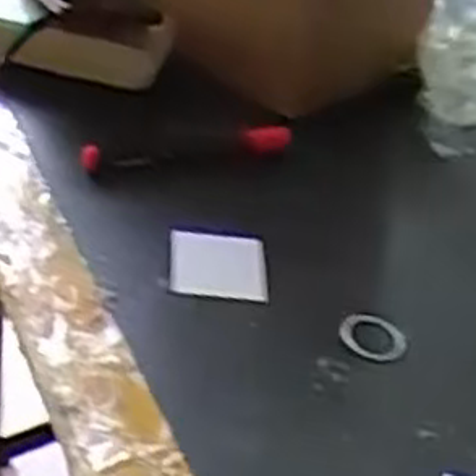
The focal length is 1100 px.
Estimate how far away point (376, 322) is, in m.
0.59
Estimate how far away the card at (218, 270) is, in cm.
63.0
